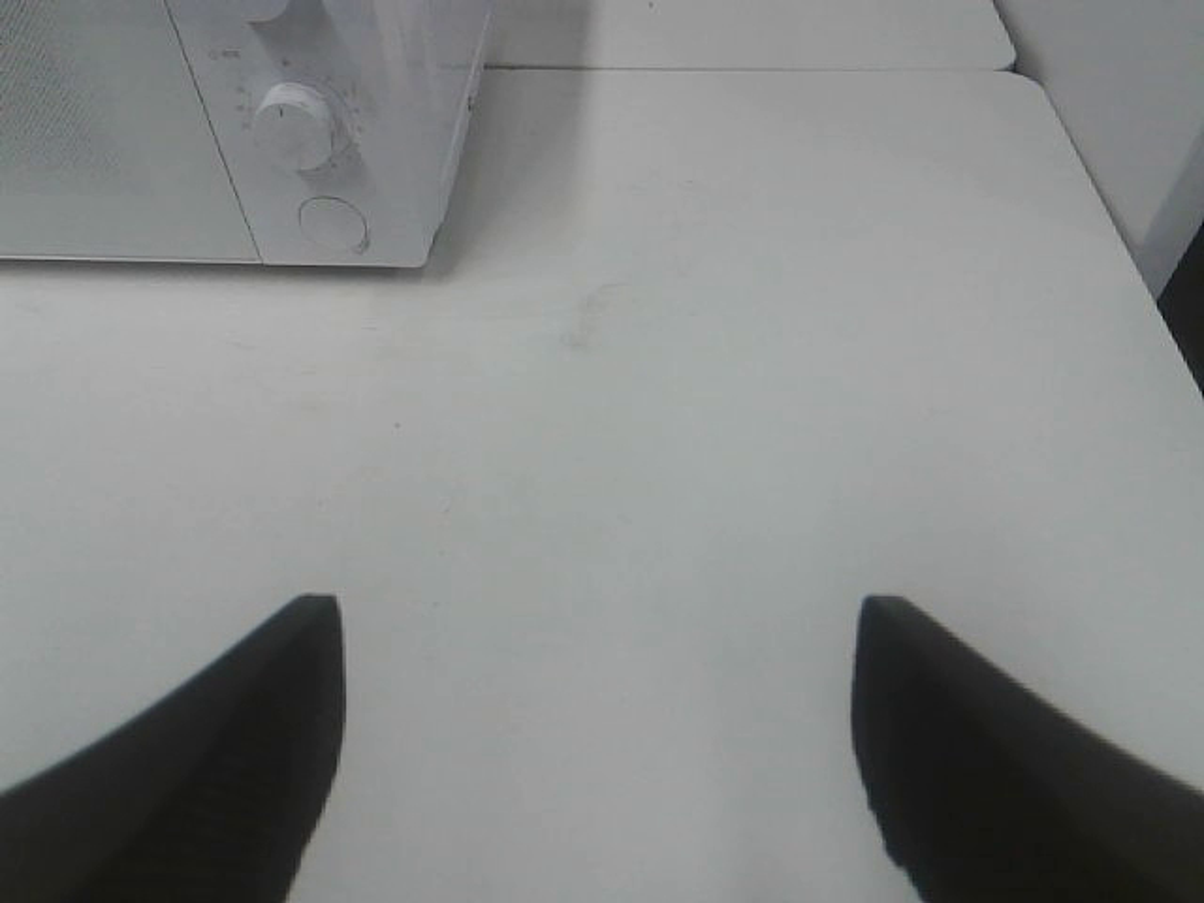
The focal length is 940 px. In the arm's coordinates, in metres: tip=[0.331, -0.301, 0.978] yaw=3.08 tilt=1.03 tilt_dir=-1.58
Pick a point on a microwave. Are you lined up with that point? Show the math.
Microwave: pixel (322, 142)
Spot straight below the gripper: below the image
Gap right in the image ≈ -0.139 m
Gap up in the image ≈ 0.326 m
Image right, in the arm's axes = (cos(yaw), sin(yaw)) = (cos(3.08), sin(3.08)) = (-0.998, 0.062)
Image up, in the arm's axes = (-sin(yaw), cos(yaw)) = (-0.062, -0.998)
Move = gap right × image right + gap up × image up = -0.139 × (-0.998, 0.062) + 0.326 × (-0.062, -0.998) = (0.119, -0.334) m
New position = tip + move = (0.331, -0.301) + (0.119, -0.334) = (0.450, -0.635) m
Length of the move = √(0.119² + (-0.334)²) = 0.355 m
Lined up (within 0.02 m)? 0.355 ≥ 0.02, so no
